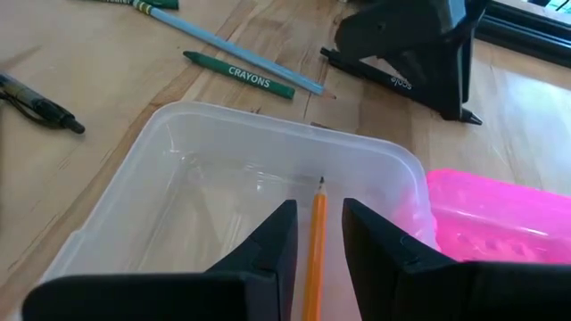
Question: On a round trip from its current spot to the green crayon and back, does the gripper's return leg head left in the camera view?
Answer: no

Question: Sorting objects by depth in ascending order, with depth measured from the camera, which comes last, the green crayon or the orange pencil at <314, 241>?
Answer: the green crayon

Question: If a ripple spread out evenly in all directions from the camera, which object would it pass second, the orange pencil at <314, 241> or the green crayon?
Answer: the green crayon

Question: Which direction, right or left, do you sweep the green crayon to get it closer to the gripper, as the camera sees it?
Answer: right

